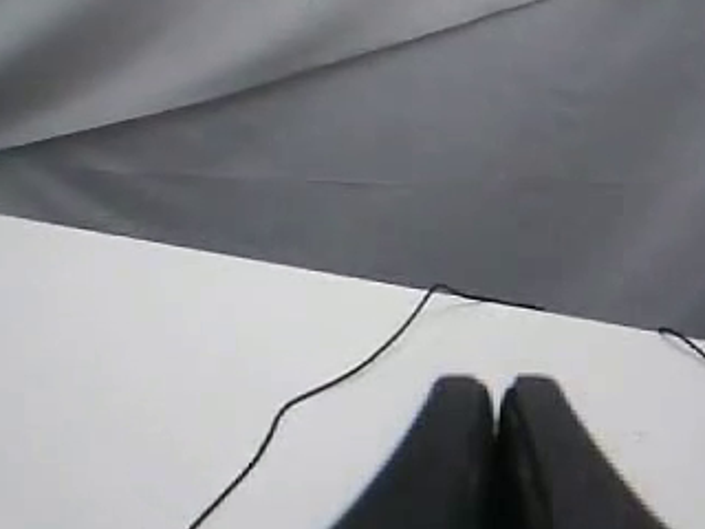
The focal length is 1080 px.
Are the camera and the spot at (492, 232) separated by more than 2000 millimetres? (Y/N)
N
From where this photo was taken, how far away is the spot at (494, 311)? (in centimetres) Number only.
76.7
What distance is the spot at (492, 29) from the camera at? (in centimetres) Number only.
120.6
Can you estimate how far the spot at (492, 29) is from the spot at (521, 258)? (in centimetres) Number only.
29.0
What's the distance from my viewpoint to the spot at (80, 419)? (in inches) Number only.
25.6
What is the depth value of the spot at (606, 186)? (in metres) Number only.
1.258
